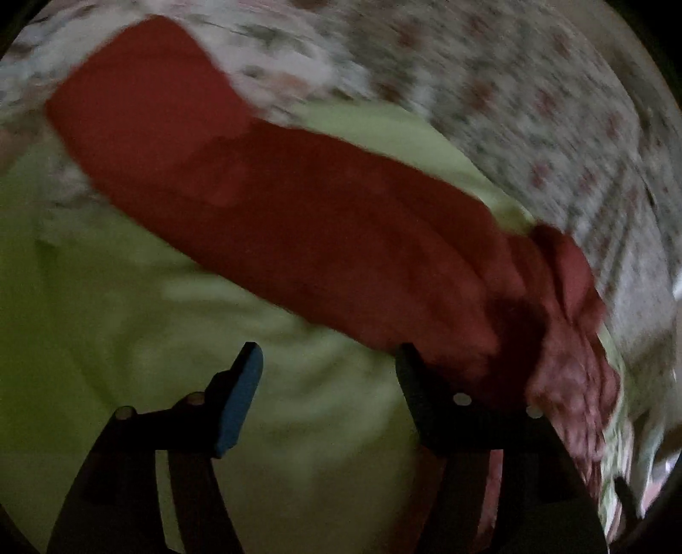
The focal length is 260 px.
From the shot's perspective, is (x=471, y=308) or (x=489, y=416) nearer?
(x=489, y=416)

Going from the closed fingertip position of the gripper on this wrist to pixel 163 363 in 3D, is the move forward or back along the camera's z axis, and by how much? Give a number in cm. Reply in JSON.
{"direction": "back", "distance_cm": 1.9}

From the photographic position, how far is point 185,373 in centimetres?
11.4

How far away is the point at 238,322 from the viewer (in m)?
0.138

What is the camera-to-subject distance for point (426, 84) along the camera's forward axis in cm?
27.0

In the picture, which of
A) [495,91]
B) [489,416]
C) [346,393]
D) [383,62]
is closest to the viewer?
[489,416]

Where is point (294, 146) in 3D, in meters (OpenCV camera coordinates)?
(-0.025, -0.098, 0.176)

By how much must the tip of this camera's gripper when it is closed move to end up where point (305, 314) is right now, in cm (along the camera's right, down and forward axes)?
(-1.3, -1.5, 1.7)

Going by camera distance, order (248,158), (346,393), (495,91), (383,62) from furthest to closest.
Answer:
(383,62) → (495,91) → (248,158) → (346,393)

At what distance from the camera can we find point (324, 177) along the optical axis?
0.556ft

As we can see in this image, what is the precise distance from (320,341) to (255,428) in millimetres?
62

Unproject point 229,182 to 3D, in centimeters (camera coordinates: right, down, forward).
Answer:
(-6.2, -6.1, 14.9)

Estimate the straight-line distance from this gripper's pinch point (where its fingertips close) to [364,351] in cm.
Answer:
3.5

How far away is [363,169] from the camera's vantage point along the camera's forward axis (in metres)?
0.179

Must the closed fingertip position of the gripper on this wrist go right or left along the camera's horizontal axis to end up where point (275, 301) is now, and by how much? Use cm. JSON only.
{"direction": "left", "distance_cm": 3.0}

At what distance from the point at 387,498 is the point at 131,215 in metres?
0.238

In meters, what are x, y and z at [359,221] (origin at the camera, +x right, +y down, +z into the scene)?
(0.019, -0.037, 0.162)

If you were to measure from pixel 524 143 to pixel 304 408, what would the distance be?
1.352ft

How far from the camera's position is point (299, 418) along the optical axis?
0.124m

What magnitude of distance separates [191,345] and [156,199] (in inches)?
3.60

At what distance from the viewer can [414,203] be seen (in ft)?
0.575

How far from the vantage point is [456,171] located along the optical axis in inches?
10.44

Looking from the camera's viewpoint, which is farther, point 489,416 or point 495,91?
point 495,91

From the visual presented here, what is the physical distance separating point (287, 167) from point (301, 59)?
15.2 cm

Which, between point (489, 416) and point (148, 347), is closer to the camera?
point (489, 416)

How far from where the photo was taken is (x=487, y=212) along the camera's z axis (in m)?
0.186
